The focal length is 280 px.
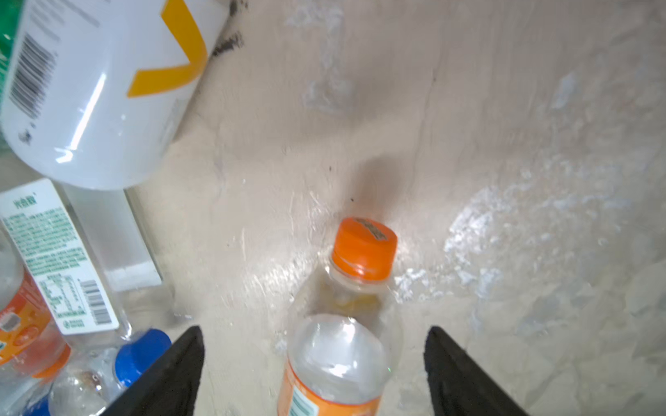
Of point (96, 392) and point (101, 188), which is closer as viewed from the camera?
point (101, 188)

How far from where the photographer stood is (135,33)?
96 millimetres

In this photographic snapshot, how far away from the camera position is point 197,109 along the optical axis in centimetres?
16.2

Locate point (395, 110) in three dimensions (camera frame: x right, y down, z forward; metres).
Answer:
(0.033, -0.049, 0.148)

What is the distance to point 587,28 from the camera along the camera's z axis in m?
0.128

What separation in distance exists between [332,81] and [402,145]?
50mm

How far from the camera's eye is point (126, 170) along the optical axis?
4.98 inches

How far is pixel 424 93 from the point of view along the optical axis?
5.67 inches

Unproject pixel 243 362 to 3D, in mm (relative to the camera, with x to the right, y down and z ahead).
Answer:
(-70, 112, 217)

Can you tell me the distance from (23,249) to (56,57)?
0.445 ft

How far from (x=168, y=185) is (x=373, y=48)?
152mm

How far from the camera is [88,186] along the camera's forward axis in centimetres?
12.2

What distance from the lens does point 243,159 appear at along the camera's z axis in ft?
0.550

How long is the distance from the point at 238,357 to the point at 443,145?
8.00 inches

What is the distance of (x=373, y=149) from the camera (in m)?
0.156

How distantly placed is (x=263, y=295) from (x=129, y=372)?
0.092 metres

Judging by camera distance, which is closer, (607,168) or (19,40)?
(19,40)

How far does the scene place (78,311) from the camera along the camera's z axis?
0.551 ft

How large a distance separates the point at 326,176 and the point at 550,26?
0.408ft

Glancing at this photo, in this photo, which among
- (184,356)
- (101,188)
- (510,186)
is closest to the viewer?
(184,356)

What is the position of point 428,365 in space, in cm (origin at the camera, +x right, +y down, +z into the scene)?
(3.2, 5.0, 10.0)

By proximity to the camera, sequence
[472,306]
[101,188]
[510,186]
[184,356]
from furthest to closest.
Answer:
[472,306] > [510,186] > [101,188] > [184,356]

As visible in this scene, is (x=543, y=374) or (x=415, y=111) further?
(x=543, y=374)
